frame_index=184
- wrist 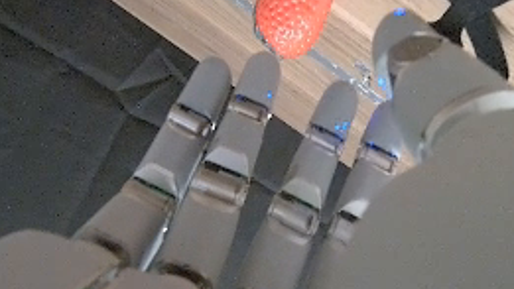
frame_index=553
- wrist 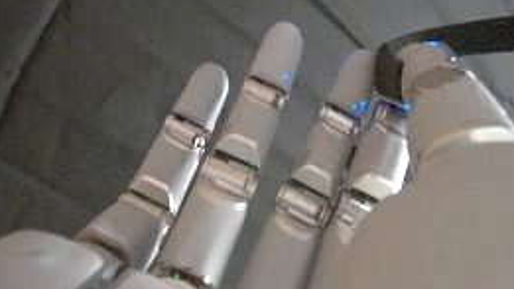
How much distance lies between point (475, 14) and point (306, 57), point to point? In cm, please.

Around 25.1 centimeters, point to point.

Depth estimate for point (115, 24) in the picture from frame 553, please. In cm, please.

The camera is 53.1 centimeters from point (115, 24) in the picture from frame 553.

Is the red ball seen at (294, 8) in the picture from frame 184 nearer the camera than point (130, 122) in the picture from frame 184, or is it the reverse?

The nearer one is the red ball seen at (294, 8) in the picture from frame 184.

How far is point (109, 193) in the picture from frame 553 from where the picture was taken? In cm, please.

56.4 centimeters from the camera.

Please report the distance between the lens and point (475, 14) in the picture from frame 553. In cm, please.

61.8 centimeters or so.

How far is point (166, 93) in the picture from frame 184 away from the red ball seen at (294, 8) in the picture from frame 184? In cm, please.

Roughly 39.8 centimeters in a straight line.

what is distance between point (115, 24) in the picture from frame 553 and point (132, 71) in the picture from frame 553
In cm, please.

I'd say 5.0 centimeters.

